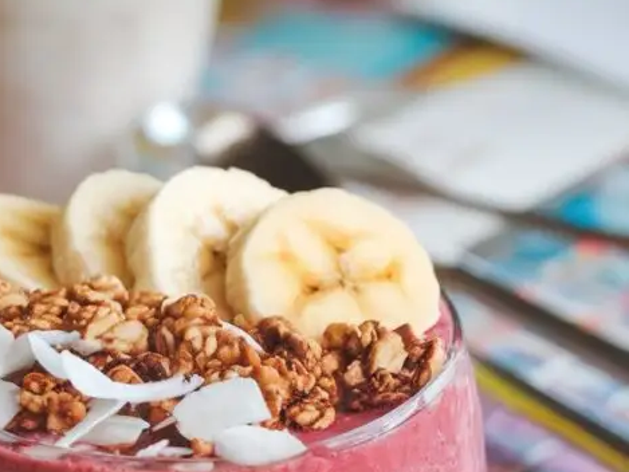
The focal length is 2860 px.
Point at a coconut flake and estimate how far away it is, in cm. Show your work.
Position in the image: (126, 389)
Edge pixels: (63, 374), (196, 386)
Size in the image = sqrt((196 - 63)**2 + (386 - 374)**2) = 134 px
Real size ~ 2.0 cm
Depth = focal length * real size / size in the image = 2860 * 2.0 / 134 = 42.7 cm
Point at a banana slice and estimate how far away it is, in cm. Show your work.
Position in the image: (331, 264)
Edge pixels: (230, 254), (436, 278)
Size in the image = sqrt((436 - 230)**2 + (278 - 254)**2) = 207 px
Real size ~ 3.3 cm
Depth = focal length * real size / size in the image = 2860 * 3.3 / 207 = 45.6 cm
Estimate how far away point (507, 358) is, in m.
0.621
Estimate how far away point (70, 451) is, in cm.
41.6
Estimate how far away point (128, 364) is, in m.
0.432
